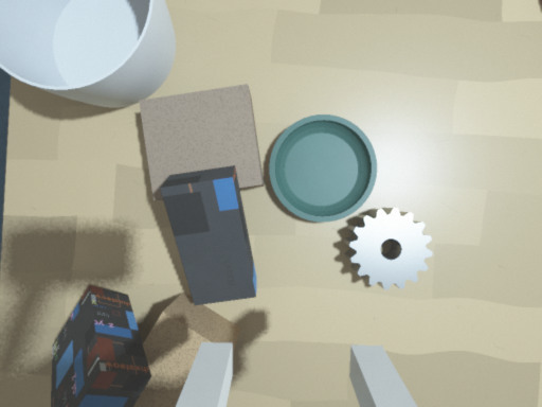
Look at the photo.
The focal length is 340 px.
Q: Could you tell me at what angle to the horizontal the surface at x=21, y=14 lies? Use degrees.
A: 83 deg
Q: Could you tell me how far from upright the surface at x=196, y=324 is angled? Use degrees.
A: 1 deg
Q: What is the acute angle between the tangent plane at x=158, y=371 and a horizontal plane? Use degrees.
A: 0 deg
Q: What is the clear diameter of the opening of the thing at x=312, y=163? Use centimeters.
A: 6.8 cm
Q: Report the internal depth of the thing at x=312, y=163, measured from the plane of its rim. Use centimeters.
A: 0.9 cm
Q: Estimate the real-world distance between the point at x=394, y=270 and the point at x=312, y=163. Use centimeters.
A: 9.4 cm
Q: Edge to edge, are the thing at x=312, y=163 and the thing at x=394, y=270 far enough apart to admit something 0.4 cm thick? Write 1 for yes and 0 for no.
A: 1
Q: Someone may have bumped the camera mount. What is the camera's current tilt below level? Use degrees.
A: 88 deg
